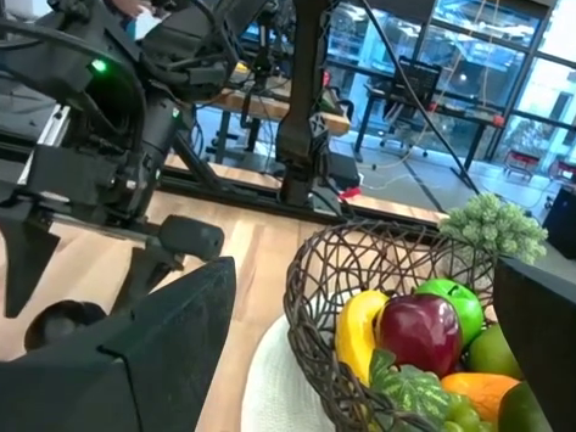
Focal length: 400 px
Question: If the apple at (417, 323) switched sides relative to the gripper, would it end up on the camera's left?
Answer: yes

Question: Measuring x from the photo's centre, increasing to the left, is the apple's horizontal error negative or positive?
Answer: negative

